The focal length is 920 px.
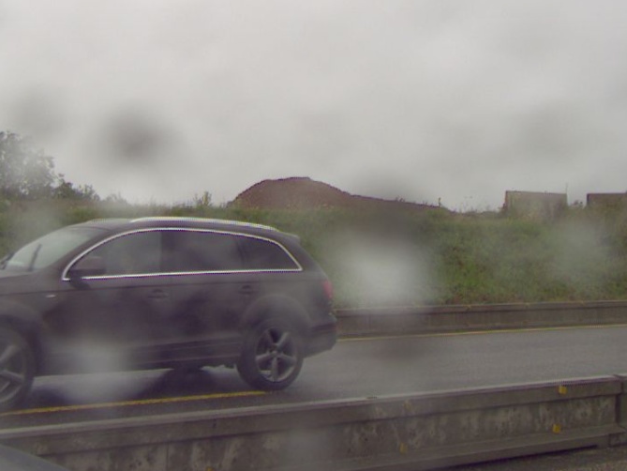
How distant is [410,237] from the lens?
93.3 feet

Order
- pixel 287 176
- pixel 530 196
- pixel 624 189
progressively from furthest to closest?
pixel 287 176
pixel 624 189
pixel 530 196

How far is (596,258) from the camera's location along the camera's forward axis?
31.1 meters

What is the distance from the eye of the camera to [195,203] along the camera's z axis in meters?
25.5

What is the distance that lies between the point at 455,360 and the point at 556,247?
20.2m

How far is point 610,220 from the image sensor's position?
113 ft

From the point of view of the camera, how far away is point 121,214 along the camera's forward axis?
2349 centimetres

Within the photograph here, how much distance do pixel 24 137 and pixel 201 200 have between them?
49.5 m

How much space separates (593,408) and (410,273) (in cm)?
1853

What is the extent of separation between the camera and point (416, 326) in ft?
52.8

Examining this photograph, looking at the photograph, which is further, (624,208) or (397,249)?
(624,208)

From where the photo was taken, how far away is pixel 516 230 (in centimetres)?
3140

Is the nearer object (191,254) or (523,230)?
(191,254)

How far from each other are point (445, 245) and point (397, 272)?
356 cm

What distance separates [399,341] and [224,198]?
13.5 metres

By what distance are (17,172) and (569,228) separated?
5057 centimetres

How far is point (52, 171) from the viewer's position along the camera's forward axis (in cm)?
7040

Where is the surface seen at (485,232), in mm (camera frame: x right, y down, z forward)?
(5363, -115, 30721)

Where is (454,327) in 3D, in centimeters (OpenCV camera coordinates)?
(225, 146, 1574)

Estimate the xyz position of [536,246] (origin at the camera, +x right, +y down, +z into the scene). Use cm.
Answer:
(690, 32, 3064)

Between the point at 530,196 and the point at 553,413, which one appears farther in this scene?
the point at 530,196

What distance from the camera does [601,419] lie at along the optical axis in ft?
24.8

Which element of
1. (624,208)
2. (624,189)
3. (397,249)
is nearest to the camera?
(397,249)
